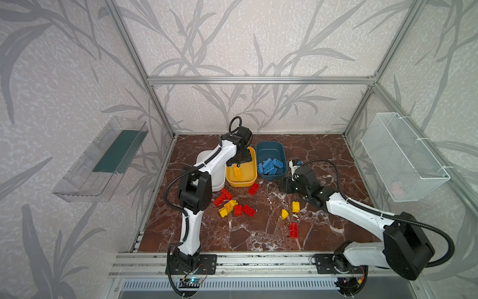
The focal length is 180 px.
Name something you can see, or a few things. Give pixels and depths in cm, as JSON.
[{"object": "red lego brick near yellow container", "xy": [255, 186], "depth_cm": 96.1}, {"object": "small red lego brick", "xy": [238, 209], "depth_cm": 87.6}, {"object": "red lego brick", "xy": [225, 195], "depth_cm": 91.9}, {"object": "red lego brick long", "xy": [218, 201], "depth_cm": 90.3}, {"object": "red long lego brick", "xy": [246, 208], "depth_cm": 88.9}, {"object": "red lego brick", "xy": [292, 225], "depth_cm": 83.6}]
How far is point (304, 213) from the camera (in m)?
0.890
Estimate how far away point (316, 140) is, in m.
1.197
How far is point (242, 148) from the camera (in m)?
0.743
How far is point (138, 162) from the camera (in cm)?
93.3
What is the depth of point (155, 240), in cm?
81.9
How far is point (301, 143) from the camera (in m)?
1.183
